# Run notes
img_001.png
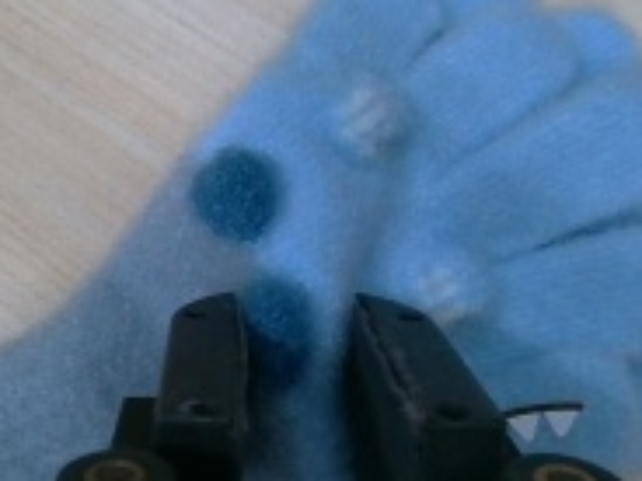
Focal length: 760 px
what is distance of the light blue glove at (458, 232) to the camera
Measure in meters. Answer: 0.102 metres
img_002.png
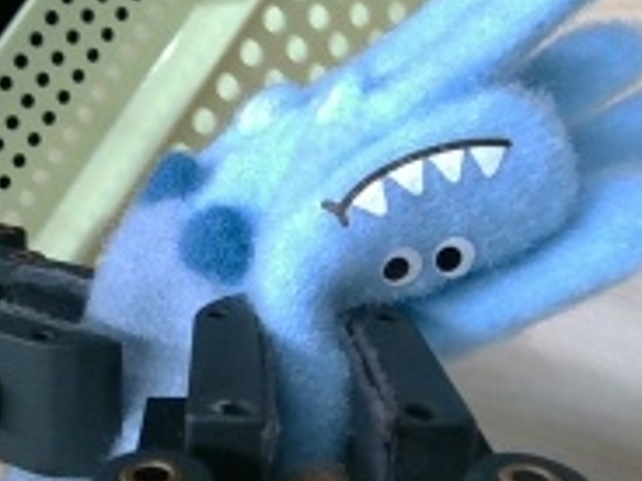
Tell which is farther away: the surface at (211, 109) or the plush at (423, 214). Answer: The surface at (211, 109)
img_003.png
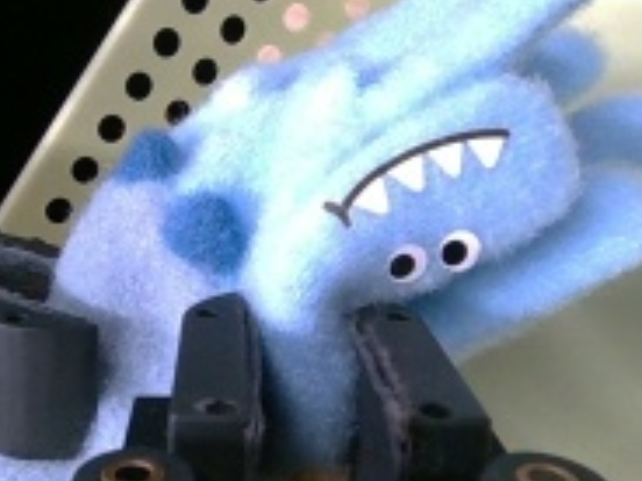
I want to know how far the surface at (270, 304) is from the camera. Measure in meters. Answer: 0.097 metres
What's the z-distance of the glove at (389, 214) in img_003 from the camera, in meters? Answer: 0.089 metres
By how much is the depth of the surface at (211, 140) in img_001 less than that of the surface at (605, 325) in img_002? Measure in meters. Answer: 0.124 metres
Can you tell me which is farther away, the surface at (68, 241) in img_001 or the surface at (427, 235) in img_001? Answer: The surface at (68, 241) in img_001
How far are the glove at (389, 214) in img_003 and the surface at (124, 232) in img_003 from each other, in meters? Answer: 0.063 metres
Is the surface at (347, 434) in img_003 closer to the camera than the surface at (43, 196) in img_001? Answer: Yep
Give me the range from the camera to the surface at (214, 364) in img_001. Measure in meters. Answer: 0.080 metres
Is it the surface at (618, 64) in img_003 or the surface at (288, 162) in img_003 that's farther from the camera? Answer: The surface at (618, 64) in img_003
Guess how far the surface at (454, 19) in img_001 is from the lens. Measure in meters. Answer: 0.118 metres
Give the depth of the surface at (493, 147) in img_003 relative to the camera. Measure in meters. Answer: 0.088 metres
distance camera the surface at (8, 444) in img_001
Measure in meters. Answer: 0.096 metres
